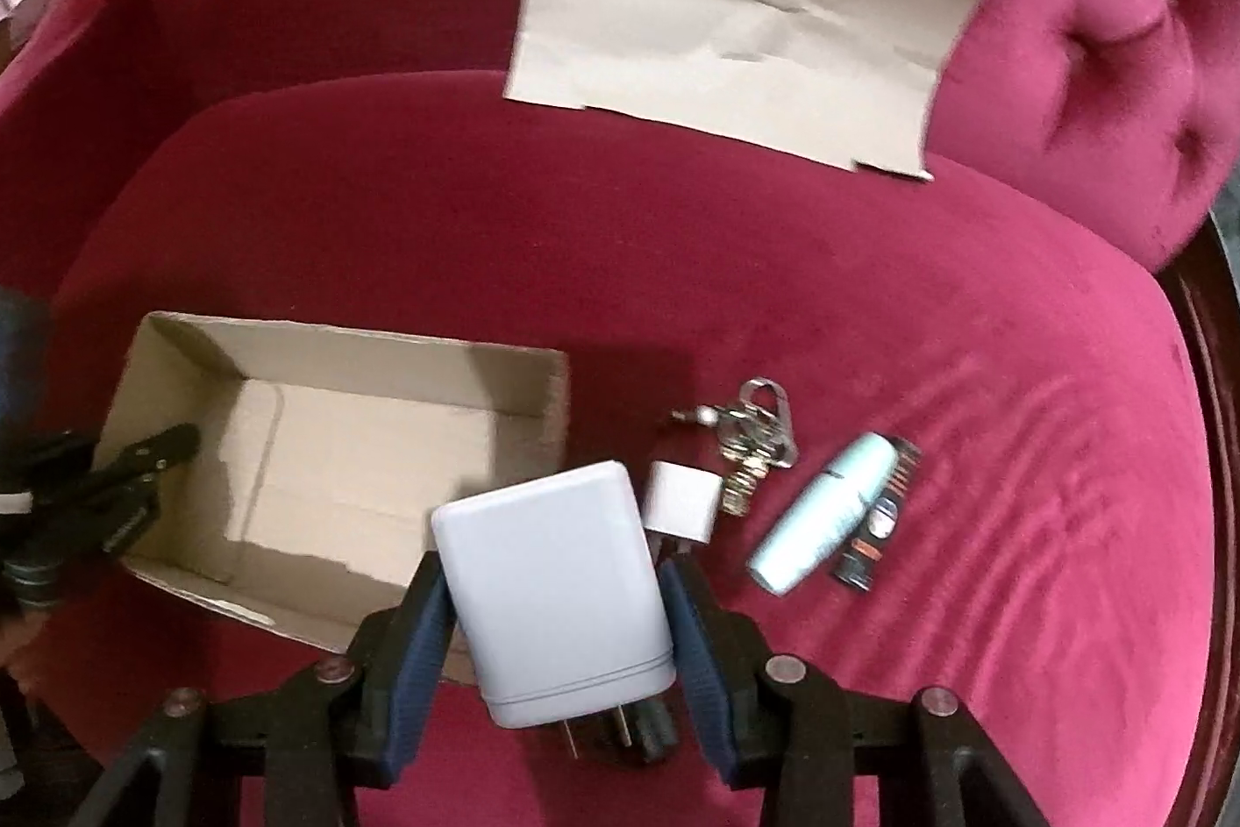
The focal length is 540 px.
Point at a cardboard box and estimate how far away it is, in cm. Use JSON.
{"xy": [334, 437], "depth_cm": 24.6}
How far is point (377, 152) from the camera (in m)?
0.316
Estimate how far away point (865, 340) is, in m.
0.257
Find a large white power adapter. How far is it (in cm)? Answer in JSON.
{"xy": [553, 587], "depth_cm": 10.3}
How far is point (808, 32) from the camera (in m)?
0.271
